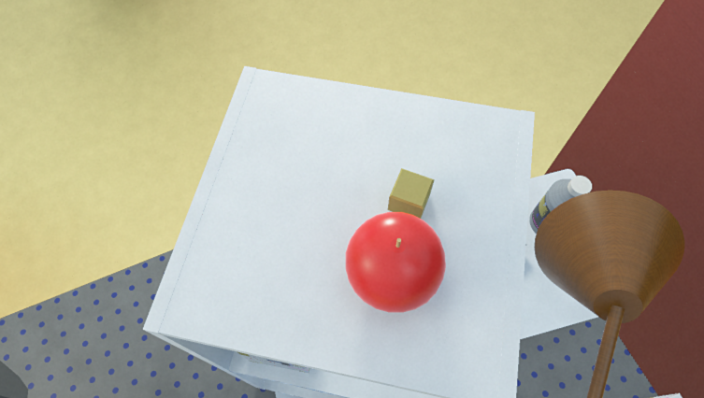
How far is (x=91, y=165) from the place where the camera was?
1.821m

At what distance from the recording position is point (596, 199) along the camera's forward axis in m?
0.500

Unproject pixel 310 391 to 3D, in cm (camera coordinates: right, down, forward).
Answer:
(-6.1, 28.4, 74.8)

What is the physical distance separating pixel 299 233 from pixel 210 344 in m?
0.103

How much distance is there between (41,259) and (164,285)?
5.165 feet

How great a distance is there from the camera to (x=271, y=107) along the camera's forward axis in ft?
1.463

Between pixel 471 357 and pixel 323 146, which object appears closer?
pixel 471 357

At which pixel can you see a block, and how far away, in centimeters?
(410, 193), 37.8 centimeters

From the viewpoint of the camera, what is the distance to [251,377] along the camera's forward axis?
667 mm

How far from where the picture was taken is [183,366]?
77.7cm

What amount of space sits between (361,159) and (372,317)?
131 mm

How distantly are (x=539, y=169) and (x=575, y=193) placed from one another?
1101mm

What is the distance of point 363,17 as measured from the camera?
2.110m

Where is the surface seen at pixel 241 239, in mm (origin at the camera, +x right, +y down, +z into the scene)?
(-86, 32, 393)

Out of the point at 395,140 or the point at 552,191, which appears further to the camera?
the point at 552,191

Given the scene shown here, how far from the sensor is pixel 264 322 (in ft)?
1.197

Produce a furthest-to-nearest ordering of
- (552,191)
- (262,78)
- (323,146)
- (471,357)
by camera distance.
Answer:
(552,191) > (262,78) > (323,146) > (471,357)

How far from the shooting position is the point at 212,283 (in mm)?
378
